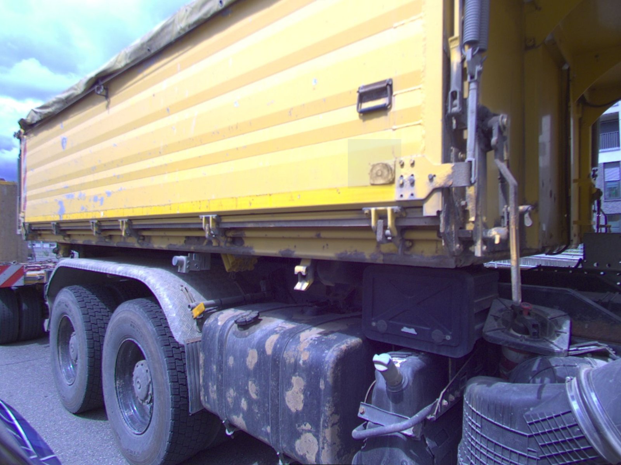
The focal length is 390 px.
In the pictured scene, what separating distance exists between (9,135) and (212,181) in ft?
11.3

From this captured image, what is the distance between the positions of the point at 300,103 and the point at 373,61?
458mm

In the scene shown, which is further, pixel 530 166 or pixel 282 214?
pixel 282 214

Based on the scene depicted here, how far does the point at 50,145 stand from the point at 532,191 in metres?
3.69

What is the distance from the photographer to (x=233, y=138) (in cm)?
194

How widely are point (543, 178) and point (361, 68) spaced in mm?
651

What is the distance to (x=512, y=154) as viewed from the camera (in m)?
1.24

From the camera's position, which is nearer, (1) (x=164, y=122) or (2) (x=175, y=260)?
(1) (x=164, y=122)

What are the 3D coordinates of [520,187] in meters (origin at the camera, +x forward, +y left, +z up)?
(1.20, -0.66, 0.14)

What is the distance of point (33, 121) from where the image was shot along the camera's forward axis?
3.83 meters

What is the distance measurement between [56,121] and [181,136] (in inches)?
89.2

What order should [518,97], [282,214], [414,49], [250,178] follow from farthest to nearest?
[250,178] → [282,214] → [518,97] → [414,49]

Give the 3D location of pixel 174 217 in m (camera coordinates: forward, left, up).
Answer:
(2.40, 0.83, 0.09)

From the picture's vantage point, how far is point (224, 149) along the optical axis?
6.36 ft

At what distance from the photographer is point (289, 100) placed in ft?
4.89

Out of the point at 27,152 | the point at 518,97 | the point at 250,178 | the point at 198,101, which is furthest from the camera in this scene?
the point at 27,152

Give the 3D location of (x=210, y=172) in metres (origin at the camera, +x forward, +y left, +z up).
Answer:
(1.99, 0.51, 0.30)

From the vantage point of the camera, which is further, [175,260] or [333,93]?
[175,260]

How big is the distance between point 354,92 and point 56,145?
3007 millimetres

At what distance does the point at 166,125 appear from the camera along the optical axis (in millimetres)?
1773

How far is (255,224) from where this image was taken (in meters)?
1.55

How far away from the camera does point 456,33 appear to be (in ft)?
3.28

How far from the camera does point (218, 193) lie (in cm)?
195
